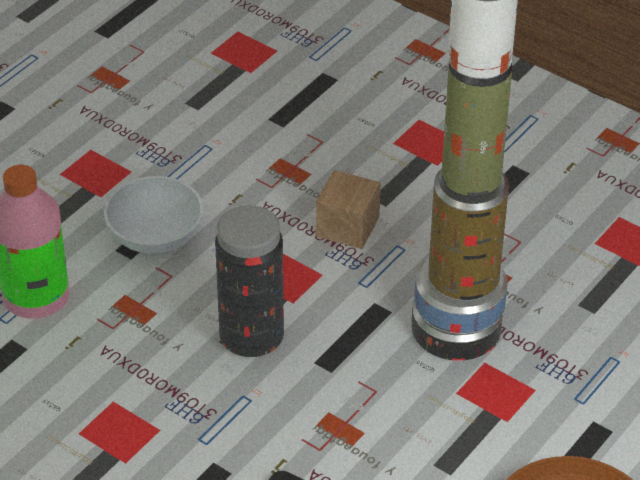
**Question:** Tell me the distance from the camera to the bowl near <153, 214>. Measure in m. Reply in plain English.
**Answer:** 1.96 metres from the camera.

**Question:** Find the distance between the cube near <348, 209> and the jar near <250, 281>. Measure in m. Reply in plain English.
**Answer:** 0.19 metres

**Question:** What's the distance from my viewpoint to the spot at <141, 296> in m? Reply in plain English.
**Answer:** Its depth is about 1.89 metres.

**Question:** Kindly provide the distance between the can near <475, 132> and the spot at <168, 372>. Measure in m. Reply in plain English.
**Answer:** Approximately 0.38 metres.

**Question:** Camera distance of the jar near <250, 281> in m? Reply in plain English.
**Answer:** Estimated at 1.76 metres.

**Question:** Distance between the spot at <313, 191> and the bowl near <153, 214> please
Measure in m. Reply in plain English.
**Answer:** 0.16 metres or so.

